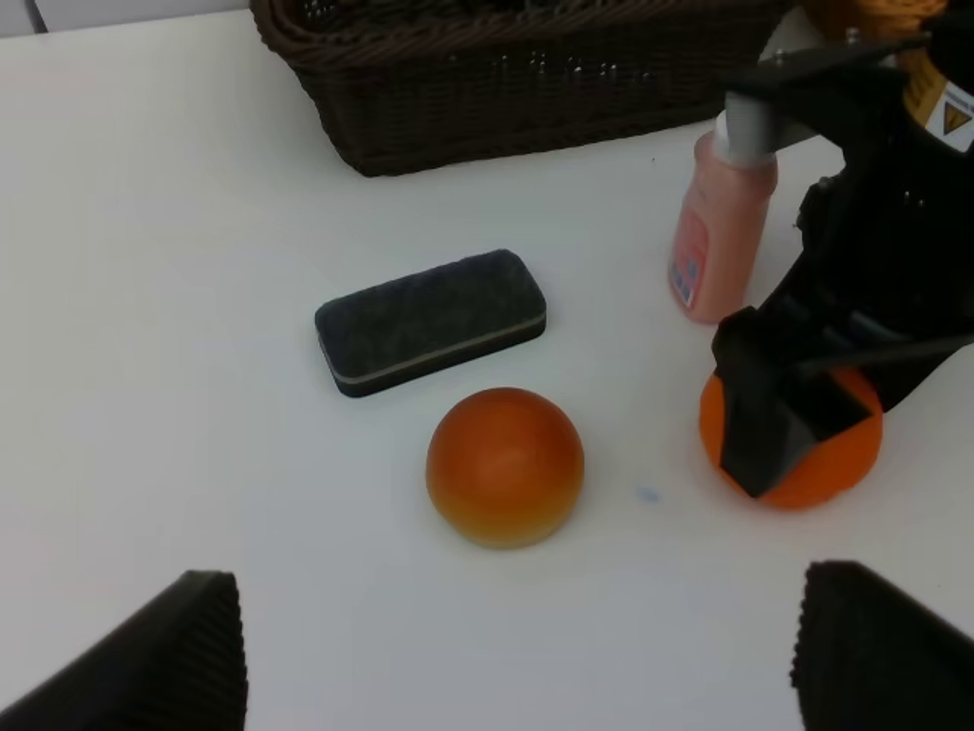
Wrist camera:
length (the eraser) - 11.3 centimeters
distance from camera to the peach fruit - 37.6 centimeters
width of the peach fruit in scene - 6.7 centimeters
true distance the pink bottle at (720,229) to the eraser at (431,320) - 14.4 centimeters
